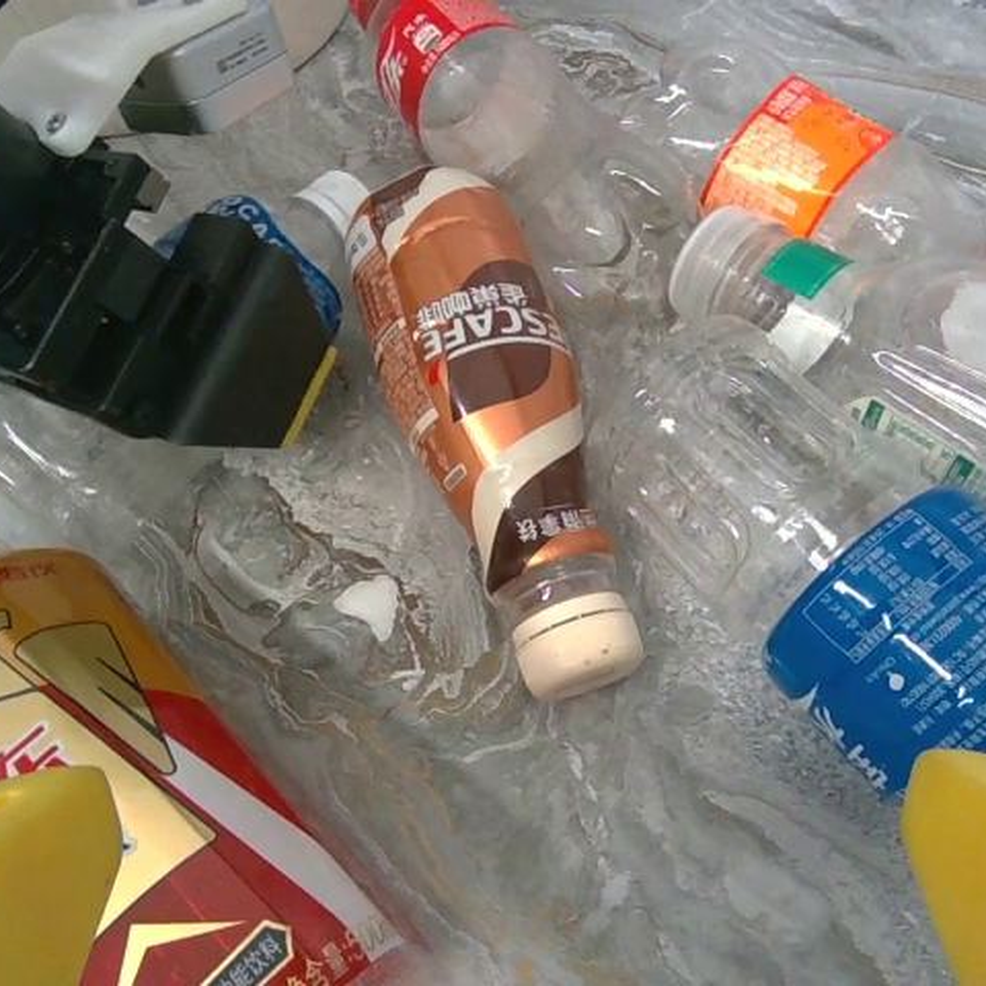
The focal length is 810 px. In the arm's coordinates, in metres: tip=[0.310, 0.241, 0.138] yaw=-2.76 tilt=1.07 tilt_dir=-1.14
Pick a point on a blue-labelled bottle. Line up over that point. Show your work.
Blue-labelled bottle: at (906, 617)
Where the gripper would land: (557, 937)
Offset right in the picture ≈ 0.076 m
Offset up in the picture ≈ 0.048 m
Picture right, in the arm's axes = (cos(yaw), sin(yaw)) = (cos(-2.76), sin(-2.76)) = (-0.928, -0.372)
Picture up, in the arm's axes = (-sin(yaw), cos(yaw)) = (0.372, -0.928)
Move = offset right · picture right + offset up · picture up = 0.076 · (-0.928, -0.372) + 0.048 · (0.372, -0.928) = (-0.053, -0.073) m
Goal = tip + move = (0.310, 0.241) + (-0.053, -0.073) = (0.257, 0.168) m
Length of the move = √((-0.053)² + (-0.073)²) = 0.090 m
Already lined up (within 0.02 m)? 0.090 ≥ 0.02, so no
